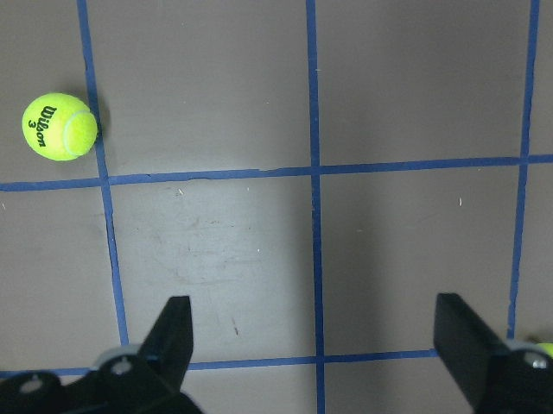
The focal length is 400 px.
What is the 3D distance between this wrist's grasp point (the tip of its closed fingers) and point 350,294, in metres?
0.342

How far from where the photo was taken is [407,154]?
45.5 cm

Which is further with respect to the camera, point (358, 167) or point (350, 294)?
point (350, 294)

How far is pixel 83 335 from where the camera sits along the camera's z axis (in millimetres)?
489

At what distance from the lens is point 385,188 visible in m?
0.462

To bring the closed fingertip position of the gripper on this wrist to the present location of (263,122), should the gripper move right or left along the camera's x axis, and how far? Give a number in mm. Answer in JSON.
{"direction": "left", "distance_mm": 33}

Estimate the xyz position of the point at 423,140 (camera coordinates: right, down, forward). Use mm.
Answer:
(157, -73, 452)

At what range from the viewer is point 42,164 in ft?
1.465

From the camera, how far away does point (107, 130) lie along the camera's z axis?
44.1 cm

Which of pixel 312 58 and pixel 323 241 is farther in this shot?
pixel 323 241

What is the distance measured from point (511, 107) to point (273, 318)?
36.5 centimetres

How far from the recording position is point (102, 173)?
17.74 inches

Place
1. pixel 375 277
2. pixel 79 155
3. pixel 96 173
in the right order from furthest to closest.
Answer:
pixel 375 277 → pixel 96 173 → pixel 79 155

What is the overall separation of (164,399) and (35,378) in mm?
37

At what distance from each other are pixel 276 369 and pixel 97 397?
0.445m

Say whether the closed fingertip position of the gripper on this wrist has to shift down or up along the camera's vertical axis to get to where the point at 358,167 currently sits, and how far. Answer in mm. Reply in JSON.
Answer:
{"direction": "up", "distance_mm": 81}

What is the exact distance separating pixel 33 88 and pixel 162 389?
0.451 meters

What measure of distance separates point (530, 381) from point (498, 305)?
1.515ft

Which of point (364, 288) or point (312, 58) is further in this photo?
point (364, 288)

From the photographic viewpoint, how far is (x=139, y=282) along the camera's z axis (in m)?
0.477

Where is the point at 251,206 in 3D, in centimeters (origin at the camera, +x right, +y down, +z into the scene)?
(-3.7, 0.1, 46.2)

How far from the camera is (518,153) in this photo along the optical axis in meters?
0.458

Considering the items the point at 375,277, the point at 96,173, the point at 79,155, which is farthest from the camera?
the point at 375,277

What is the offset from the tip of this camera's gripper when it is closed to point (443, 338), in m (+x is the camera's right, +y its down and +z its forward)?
(0.043, 0.007, -0.022)

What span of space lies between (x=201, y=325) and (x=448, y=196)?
330 millimetres

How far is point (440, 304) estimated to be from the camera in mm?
139

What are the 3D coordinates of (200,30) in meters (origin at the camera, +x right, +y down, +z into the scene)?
(-0.087, -0.184, 0.424)
